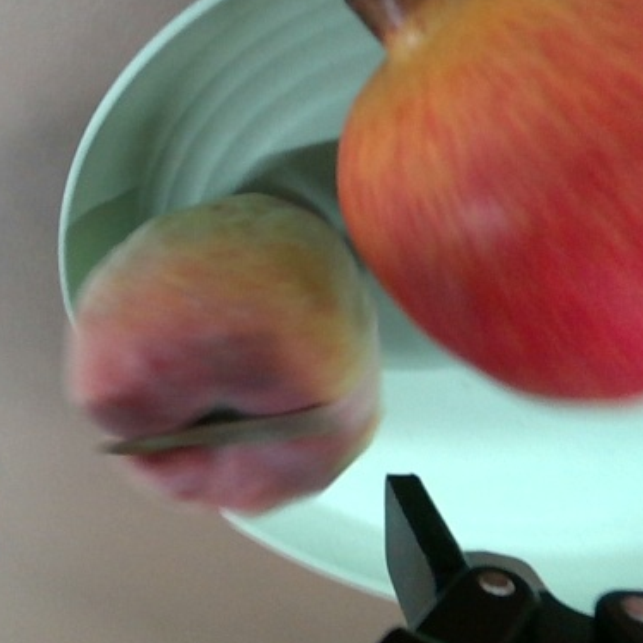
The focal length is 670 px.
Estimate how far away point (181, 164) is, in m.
0.189
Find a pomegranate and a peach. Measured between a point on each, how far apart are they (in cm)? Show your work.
Pomegranate: at (573, 159), depth ≈ 9.6 cm
Peach: at (226, 348), depth ≈ 15.0 cm
Difference in the image plane ≈ 6.2 cm
Depth difference = 15.0 − 9.6 = 5.4 cm
Total distance = √(difference in the image plane² + depth difference²) = √(6.2² + 5.4²) = 8.2 cm
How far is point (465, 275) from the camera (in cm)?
11.2
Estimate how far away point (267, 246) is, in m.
0.159
